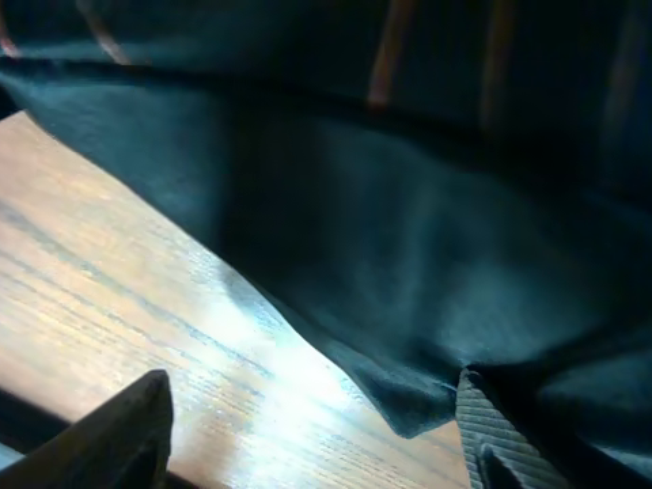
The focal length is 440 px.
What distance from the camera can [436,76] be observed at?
0.062 m

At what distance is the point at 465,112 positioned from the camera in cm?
6.4

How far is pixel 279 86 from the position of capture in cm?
6.9

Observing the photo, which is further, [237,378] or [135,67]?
[237,378]

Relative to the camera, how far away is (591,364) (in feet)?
0.278

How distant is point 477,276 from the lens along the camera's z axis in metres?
0.080

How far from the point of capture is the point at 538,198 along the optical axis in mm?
67

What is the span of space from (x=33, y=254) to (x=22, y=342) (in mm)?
64

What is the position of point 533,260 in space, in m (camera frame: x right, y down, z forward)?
(0.034, 0.003, 0.074)

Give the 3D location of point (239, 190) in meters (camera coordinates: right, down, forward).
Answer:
(-0.017, -0.010, 0.085)

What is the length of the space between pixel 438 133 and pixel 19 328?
164 millimetres

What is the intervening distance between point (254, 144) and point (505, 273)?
4.9 cm

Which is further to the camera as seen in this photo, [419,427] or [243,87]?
[419,427]

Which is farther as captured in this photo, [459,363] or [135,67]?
[459,363]

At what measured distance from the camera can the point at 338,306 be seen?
9.6 cm

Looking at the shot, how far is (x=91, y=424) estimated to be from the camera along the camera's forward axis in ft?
0.225

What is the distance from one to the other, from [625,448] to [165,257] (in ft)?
0.363

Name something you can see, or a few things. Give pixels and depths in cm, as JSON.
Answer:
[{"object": "dark hem", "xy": [413, 406], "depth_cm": 11.1}]
